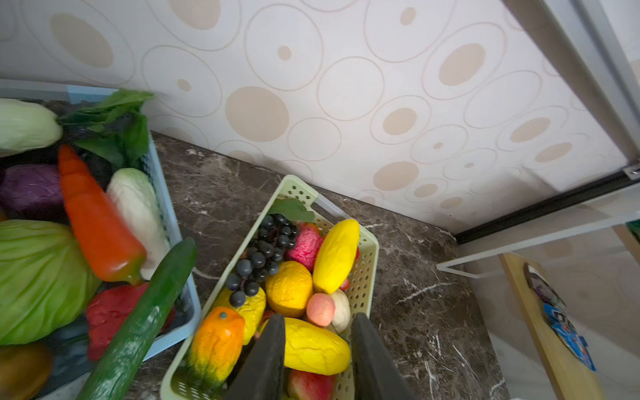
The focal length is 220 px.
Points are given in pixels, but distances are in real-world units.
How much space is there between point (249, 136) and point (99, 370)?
340 mm

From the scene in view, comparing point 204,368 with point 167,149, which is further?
point 167,149

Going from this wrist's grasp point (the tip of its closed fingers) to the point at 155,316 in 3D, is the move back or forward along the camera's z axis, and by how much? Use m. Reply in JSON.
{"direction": "forward", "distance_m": 0.092}

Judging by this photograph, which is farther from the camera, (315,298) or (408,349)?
(408,349)

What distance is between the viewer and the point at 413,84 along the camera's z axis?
1.125 feet

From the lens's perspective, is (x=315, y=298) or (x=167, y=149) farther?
(x=167, y=149)

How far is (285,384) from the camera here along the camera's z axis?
0.948 feet

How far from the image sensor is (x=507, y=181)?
550 millimetres

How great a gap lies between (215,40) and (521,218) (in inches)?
33.30

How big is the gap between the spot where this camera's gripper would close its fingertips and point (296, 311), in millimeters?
226

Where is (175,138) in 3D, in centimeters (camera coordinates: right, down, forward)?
(-24.7, -10.0, 39.0)

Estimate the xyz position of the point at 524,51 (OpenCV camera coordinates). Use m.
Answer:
(0.282, -0.189, 0.304)

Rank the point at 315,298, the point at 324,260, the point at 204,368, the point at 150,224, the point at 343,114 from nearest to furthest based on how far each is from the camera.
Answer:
the point at 204,368, the point at 150,224, the point at 315,298, the point at 324,260, the point at 343,114

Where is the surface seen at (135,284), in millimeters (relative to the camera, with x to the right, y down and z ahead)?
(-177, 77, 217)

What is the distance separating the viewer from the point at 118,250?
0.210m

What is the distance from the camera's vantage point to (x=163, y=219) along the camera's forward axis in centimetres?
26.7

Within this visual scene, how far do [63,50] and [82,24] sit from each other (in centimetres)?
5.1

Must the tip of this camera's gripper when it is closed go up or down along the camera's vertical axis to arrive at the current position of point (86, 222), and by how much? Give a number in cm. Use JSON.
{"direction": "up", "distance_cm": 3.1}

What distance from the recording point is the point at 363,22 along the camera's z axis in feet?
0.901

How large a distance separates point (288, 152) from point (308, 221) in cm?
16.4

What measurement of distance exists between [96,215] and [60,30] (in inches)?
9.09

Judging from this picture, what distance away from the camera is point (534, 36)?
0.946 ft

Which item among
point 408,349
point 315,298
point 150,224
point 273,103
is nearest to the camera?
point 150,224

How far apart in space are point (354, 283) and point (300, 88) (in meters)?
0.318

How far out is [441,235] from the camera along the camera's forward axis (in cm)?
70.5

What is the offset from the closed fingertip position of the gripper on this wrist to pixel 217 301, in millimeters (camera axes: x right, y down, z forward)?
(-111, 55, 155)

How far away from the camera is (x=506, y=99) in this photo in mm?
363
